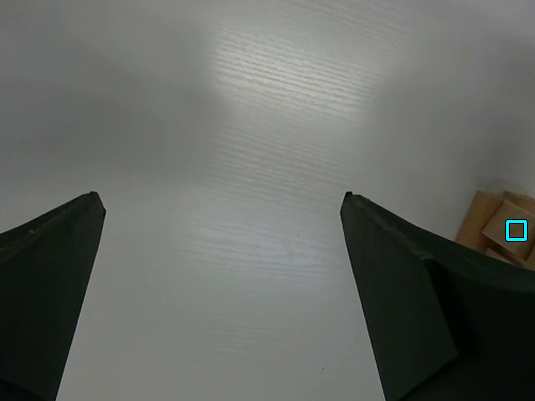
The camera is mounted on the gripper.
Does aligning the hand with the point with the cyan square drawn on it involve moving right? Yes
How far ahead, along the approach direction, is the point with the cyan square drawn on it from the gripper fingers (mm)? 61
